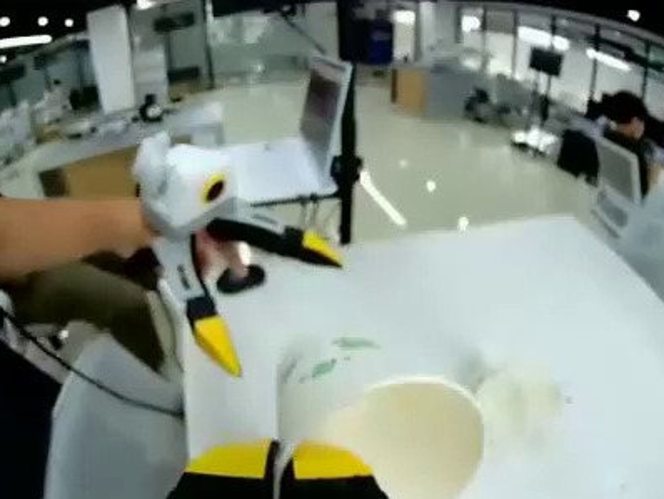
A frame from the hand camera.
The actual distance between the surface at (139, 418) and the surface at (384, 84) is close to 6.86 meters.
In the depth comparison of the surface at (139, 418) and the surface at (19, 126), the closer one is the surface at (139, 418).
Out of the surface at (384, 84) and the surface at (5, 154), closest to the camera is the surface at (5, 154).
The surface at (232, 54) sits 5.97 meters from the camera.
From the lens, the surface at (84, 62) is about 5.04 meters away.
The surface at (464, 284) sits 0.70 meters from the camera.
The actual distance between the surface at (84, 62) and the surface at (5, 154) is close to 2.53 meters.
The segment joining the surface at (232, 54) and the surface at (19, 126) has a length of 4.27 meters.
